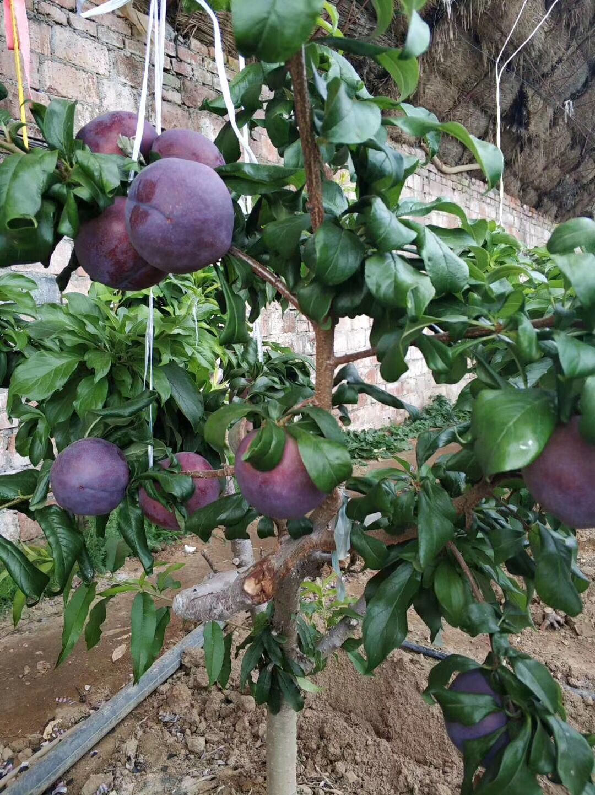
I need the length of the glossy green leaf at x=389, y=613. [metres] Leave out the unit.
0.088

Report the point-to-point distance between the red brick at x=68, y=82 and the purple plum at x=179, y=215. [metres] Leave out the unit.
1.721

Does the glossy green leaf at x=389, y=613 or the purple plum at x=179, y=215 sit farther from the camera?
glossy green leaf

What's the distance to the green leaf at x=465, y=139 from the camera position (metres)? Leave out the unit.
0.437

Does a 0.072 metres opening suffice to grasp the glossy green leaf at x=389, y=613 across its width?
yes

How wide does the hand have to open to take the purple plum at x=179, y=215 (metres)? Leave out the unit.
0.068

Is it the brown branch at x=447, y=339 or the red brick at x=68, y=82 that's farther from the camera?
red brick

